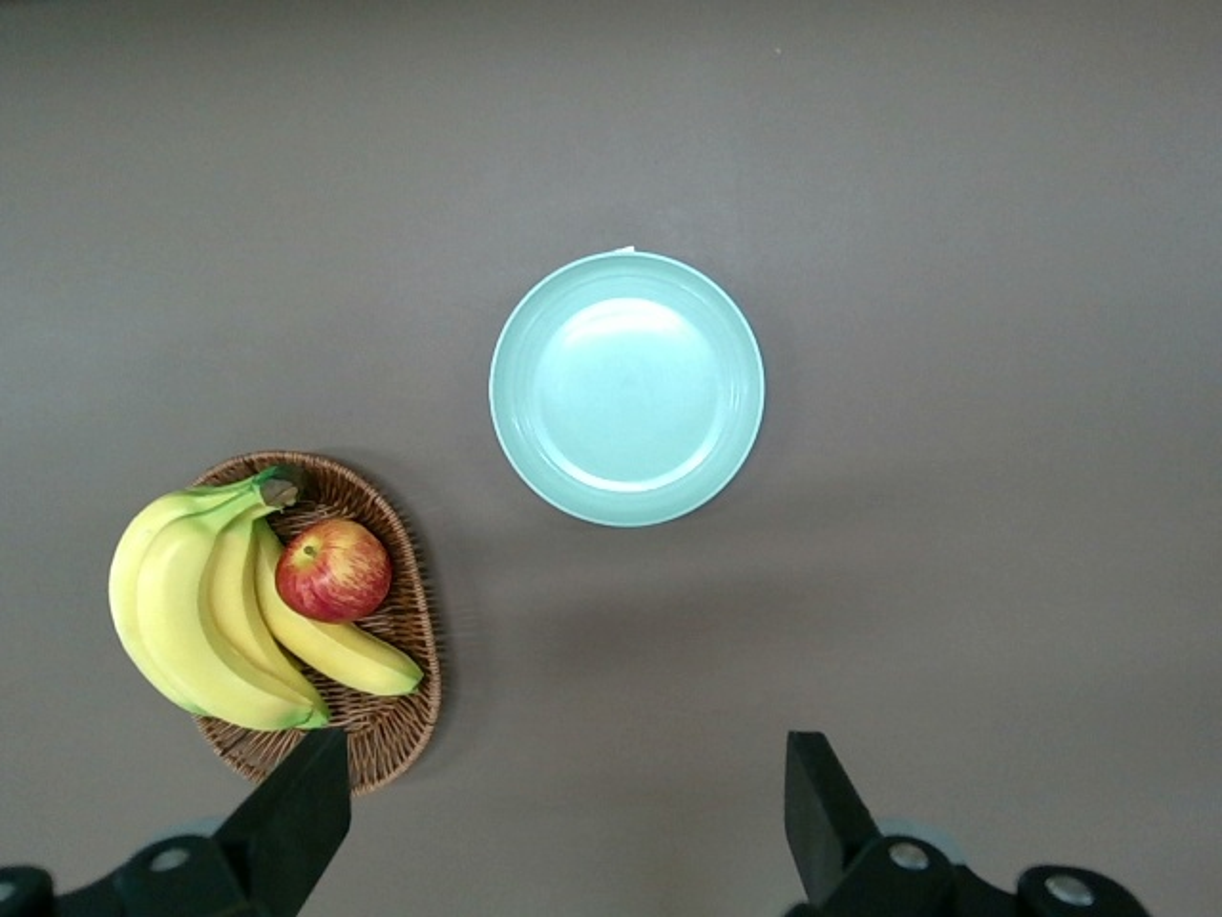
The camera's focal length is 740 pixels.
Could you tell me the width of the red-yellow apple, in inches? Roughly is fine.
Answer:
approx. 3 inches
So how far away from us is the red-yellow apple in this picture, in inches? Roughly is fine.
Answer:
approx. 20 inches
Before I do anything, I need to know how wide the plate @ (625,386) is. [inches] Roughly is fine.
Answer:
approx. 8 inches
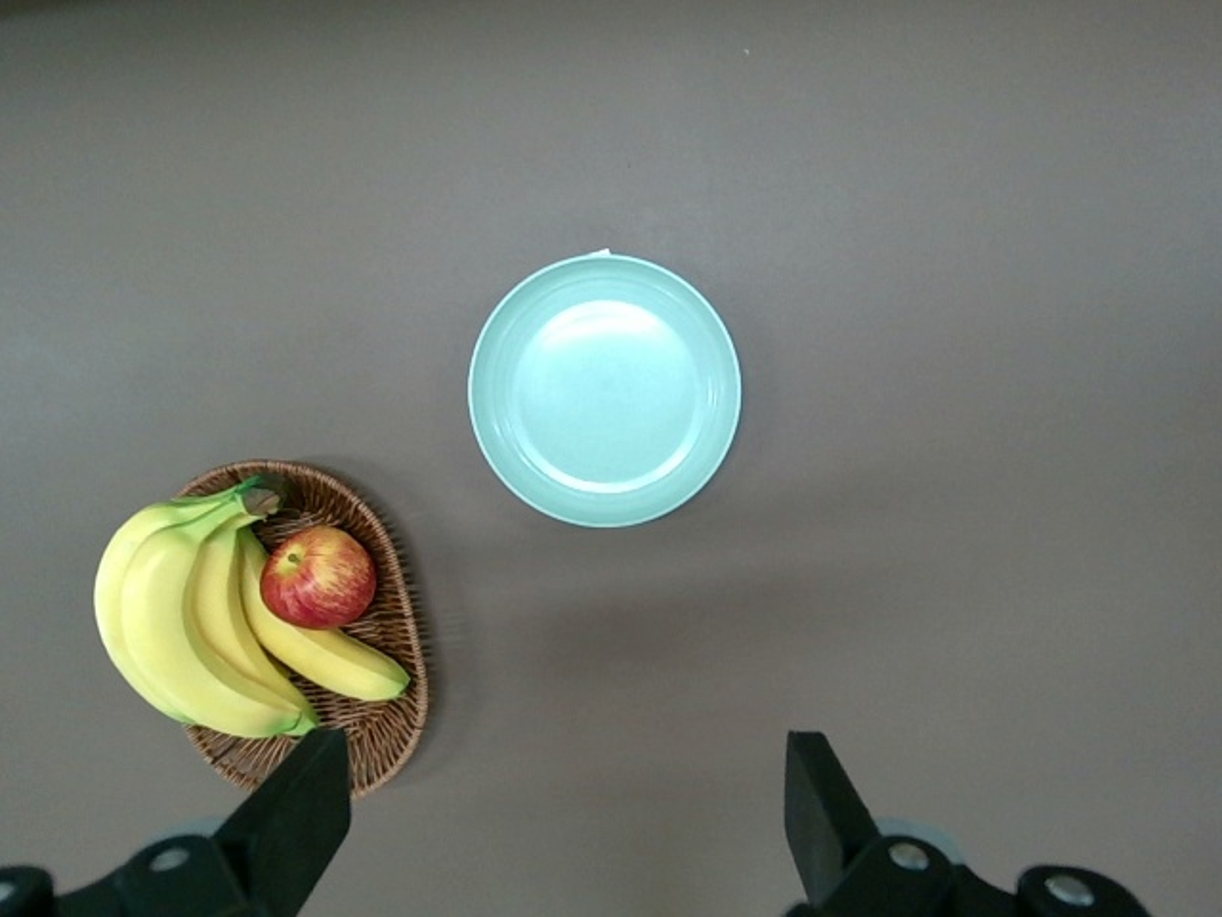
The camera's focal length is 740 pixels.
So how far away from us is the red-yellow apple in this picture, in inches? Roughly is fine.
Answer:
approx. 21 inches
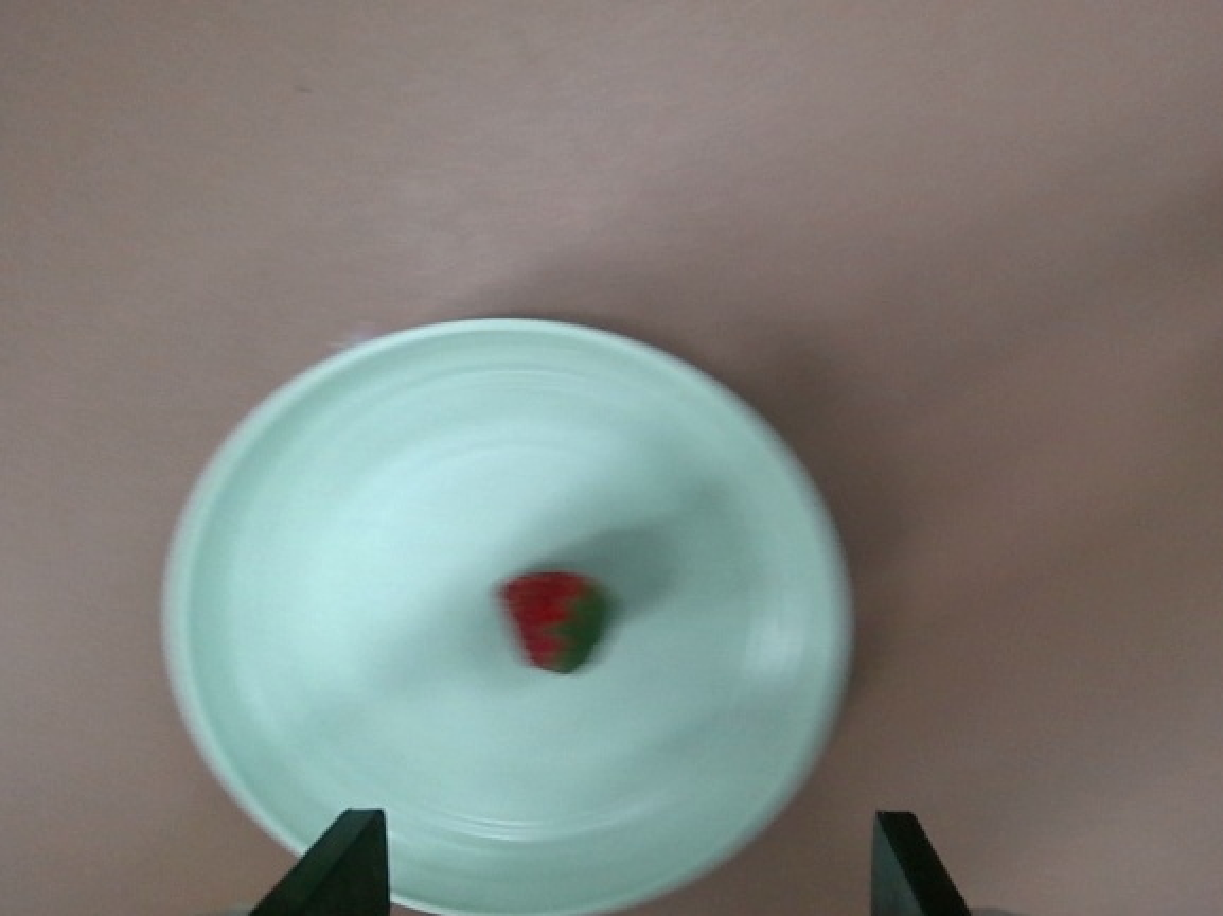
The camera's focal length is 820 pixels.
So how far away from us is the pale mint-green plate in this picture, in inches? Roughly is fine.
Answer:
approx. 10 inches
